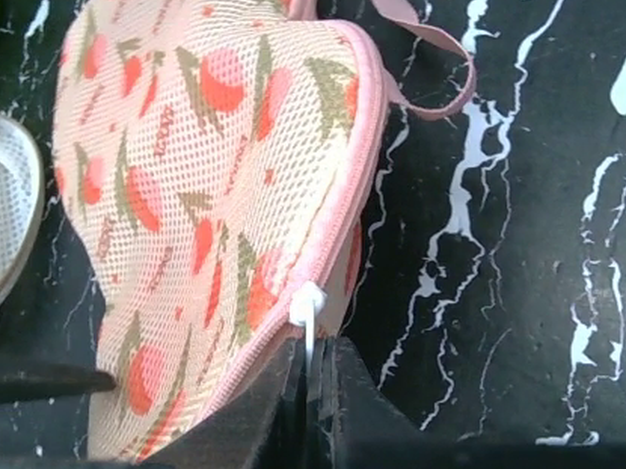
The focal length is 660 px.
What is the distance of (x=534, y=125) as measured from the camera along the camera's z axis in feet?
0.86

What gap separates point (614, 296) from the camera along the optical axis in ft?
0.76

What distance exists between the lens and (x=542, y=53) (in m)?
0.27

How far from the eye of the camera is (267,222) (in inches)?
8.11

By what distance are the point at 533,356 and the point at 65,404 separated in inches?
9.87

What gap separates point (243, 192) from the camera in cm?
22.7

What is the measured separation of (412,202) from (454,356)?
0.224 feet

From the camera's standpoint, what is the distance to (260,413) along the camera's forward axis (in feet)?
0.31

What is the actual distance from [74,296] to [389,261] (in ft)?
0.63

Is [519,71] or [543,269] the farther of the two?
[519,71]

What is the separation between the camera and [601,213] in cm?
24.0

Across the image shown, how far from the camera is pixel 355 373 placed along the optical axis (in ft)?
0.37

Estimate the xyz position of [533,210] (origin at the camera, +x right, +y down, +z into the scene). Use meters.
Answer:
(0.087, -0.009, 0.253)

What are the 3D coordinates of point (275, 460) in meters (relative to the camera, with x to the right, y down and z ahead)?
(-0.005, 0.031, 0.088)

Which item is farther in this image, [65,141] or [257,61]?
[65,141]

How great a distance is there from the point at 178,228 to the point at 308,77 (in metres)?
0.09

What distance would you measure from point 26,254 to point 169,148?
16.6cm

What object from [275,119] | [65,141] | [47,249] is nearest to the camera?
[275,119]

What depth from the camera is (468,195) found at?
0.27 m

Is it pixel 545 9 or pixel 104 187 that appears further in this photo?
pixel 104 187

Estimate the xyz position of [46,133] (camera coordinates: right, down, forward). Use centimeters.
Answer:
(-16.4, -6.2, 41.5)

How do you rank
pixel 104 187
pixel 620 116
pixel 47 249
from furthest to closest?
1. pixel 47 249
2. pixel 104 187
3. pixel 620 116

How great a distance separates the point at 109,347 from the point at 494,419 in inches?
6.33
